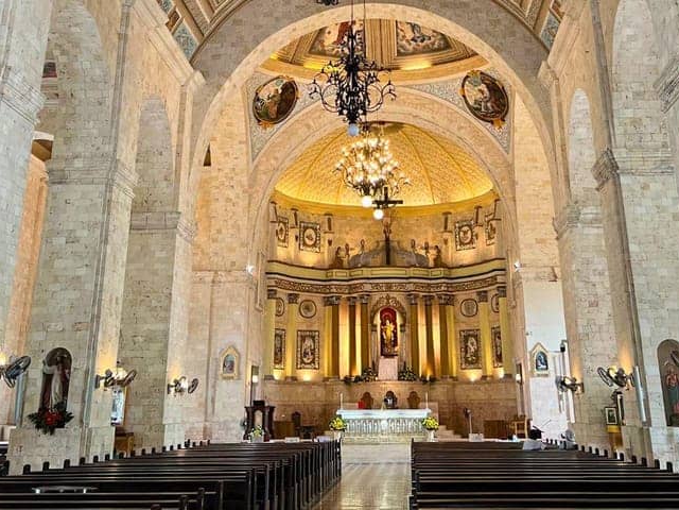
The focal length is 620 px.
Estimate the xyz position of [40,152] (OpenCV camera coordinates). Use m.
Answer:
(-8.34, -2.86, 17.64)

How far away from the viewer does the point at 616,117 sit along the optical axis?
31.6 ft

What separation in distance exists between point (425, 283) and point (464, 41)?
12714 mm

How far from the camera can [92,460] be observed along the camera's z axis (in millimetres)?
9293

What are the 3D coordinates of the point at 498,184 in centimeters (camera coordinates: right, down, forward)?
(501, -222, 1957)

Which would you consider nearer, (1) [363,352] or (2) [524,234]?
(2) [524,234]

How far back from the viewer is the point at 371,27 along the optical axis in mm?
18732

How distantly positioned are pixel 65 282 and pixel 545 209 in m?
13.8

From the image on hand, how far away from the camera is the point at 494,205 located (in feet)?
79.5

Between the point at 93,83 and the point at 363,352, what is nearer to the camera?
the point at 93,83

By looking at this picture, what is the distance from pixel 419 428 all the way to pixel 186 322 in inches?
335

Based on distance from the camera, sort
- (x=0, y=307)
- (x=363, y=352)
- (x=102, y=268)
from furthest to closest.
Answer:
(x=363, y=352) → (x=102, y=268) → (x=0, y=307)

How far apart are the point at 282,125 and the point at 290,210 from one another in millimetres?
6250

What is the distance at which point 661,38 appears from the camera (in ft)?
24.7

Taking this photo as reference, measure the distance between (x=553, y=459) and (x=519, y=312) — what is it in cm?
1172

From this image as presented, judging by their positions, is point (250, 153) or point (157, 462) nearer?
point (157, 462)

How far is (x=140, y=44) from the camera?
11513 millimetres

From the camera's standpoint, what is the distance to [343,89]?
1066 cm

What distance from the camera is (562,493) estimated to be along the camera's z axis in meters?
4.61

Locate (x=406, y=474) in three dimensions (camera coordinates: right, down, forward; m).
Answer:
(1.44, 4.66, 13.23)

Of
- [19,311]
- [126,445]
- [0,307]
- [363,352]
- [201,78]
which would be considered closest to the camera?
[0,307]

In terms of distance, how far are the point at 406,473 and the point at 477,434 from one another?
1011 centimetres

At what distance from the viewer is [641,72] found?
9546mm
